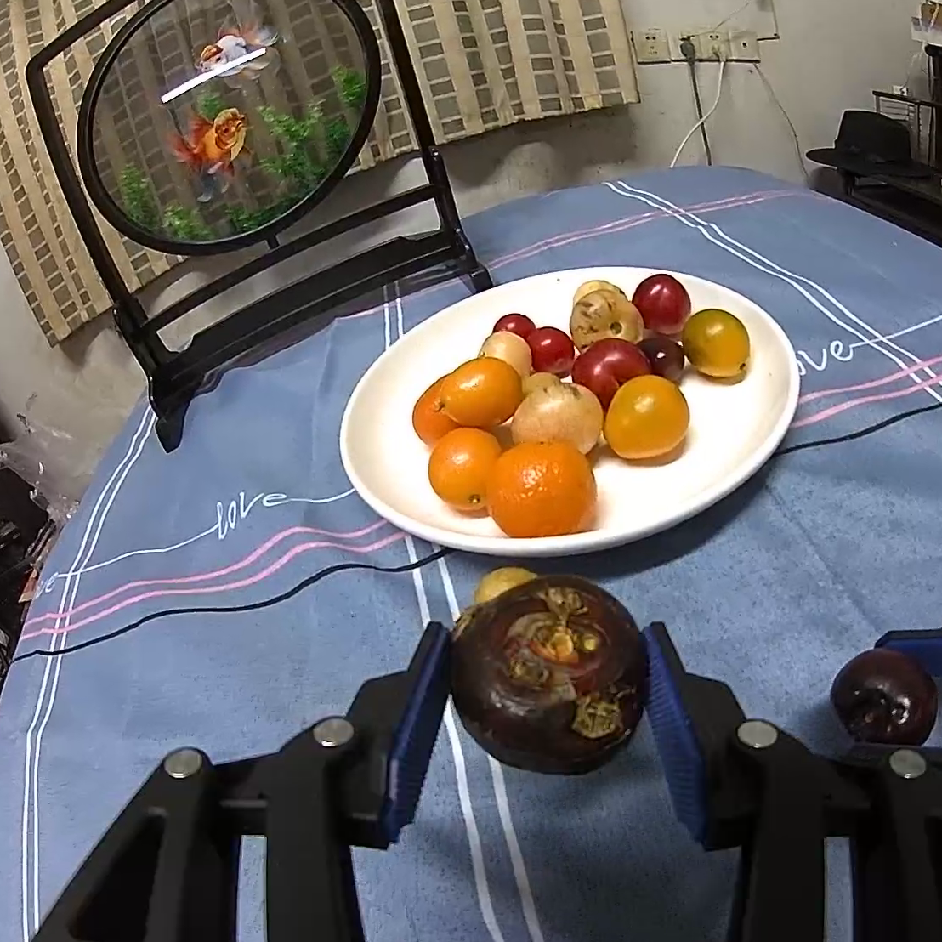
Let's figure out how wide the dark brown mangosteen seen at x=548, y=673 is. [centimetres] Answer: ~4.1 cm.
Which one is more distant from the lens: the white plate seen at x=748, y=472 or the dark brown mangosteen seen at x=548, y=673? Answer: The white plate.
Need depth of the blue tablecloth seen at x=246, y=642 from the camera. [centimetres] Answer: ~22.7 cm.
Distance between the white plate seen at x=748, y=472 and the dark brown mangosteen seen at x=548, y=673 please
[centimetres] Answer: ~13.6 cm.
